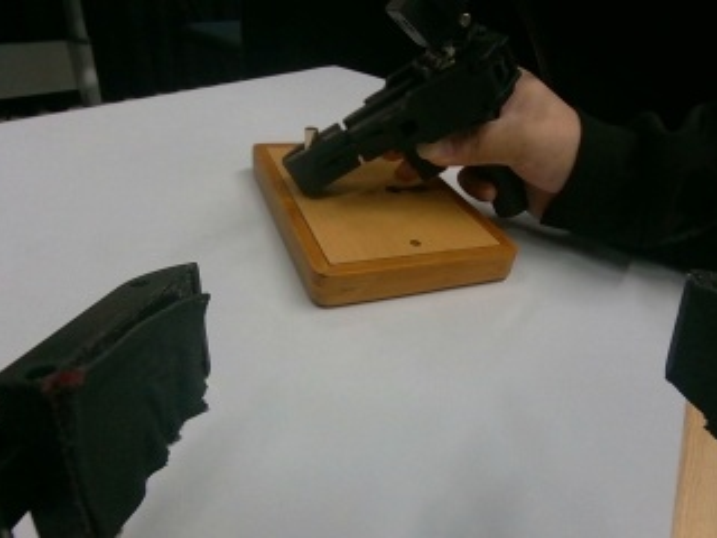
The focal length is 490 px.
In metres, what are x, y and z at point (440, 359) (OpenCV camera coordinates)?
(0.038, 0.042, 0.223)

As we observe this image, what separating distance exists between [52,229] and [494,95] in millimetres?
254

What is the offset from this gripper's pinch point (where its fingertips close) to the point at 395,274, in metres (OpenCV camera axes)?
(0.001, -0.005, 0.133)

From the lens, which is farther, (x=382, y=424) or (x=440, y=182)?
(x=440, y=182)

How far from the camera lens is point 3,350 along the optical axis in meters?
0.21

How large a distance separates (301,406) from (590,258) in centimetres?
22.1

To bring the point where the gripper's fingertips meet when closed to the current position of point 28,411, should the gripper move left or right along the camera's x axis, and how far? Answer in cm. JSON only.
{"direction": "left", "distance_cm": 5.5}

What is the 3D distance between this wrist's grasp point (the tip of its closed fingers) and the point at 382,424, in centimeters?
9.4

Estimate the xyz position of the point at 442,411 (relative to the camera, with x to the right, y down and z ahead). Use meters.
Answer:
(0.035, 0.058, 0.197)

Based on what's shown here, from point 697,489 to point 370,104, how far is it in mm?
250

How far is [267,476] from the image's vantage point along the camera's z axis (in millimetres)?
169

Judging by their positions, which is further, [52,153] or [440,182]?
[52,153]

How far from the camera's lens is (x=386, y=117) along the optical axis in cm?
25.9

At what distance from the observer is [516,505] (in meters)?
0.17

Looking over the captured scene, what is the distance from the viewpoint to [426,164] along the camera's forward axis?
0.947ft

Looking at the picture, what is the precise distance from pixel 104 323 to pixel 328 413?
0.442 feet

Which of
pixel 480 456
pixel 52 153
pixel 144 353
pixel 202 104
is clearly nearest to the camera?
pixel 144 353

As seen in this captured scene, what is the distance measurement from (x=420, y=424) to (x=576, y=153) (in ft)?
0.61

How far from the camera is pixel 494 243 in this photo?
10.76 inches

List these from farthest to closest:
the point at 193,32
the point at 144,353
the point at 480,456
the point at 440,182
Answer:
the point at 193,32 → the point at 440,182 → the point at 480,456 → the point at 144,353

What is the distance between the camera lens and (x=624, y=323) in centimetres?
25.7

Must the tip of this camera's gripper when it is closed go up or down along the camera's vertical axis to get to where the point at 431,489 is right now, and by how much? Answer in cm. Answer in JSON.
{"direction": "down", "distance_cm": 7.0}

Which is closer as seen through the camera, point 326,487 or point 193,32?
point 326,487

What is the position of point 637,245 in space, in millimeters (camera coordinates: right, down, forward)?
(175, -15, 293)

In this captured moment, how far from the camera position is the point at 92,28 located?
1.84 m

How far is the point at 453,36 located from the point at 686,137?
144 millimetres

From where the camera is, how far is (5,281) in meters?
0.24
